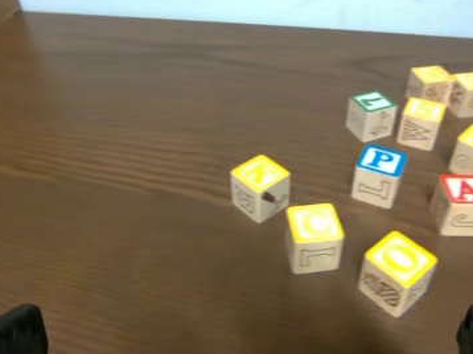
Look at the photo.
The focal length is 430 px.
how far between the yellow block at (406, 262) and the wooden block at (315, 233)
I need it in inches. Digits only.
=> 2.1
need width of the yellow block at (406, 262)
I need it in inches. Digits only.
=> 1.1
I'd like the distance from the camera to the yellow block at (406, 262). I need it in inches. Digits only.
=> 9.3
